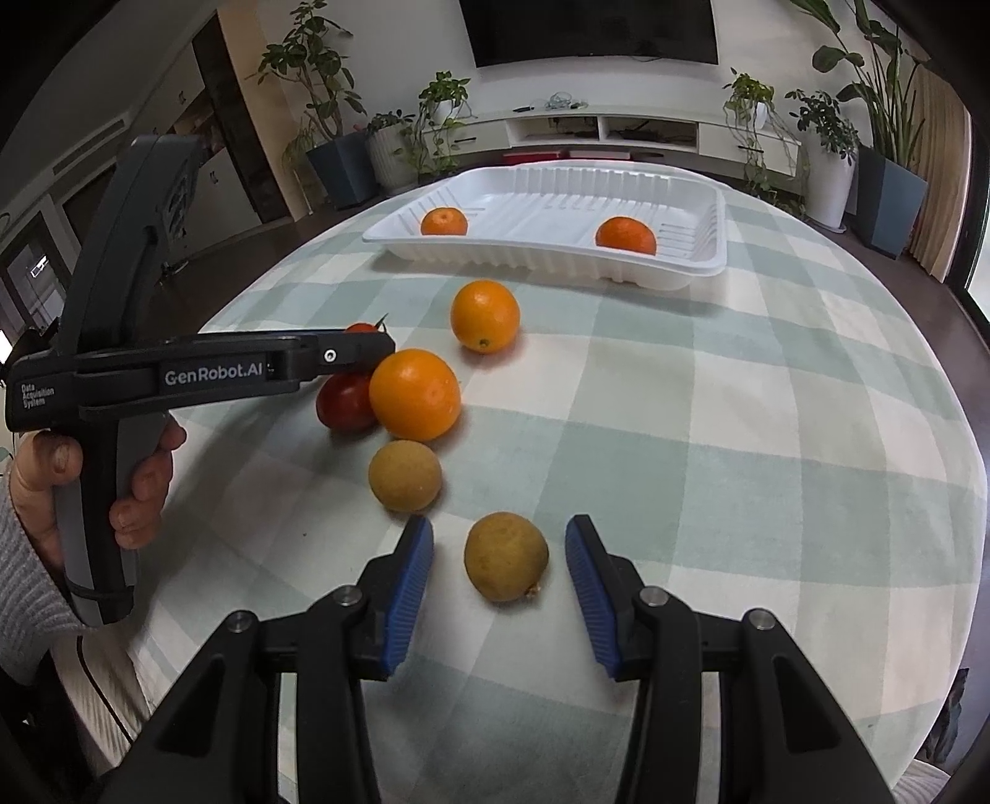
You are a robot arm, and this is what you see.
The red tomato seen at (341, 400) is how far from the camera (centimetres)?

Approximately 15.9 cm.

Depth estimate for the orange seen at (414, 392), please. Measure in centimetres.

14.2 cm from the camera.

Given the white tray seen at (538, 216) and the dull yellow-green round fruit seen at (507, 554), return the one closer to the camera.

The dull yellow-green round fruit is closer to the camera.

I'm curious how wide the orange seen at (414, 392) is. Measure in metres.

It measures about 0.035 m.

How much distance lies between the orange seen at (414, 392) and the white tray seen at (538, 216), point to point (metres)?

It's about 0.258 m.

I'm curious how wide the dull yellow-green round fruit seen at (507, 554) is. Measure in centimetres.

Something like 2.5 cm.

